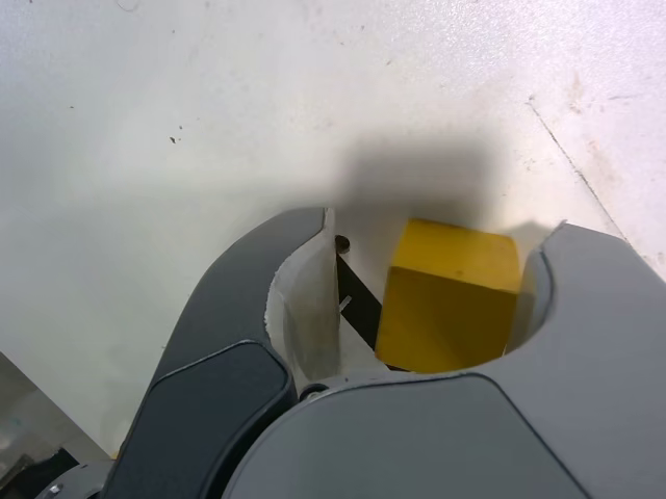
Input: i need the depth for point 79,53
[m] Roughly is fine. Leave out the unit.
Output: 0.17
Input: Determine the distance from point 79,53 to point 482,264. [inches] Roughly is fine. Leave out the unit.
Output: 7
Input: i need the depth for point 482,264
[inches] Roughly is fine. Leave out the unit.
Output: 5
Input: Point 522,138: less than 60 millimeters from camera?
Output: No
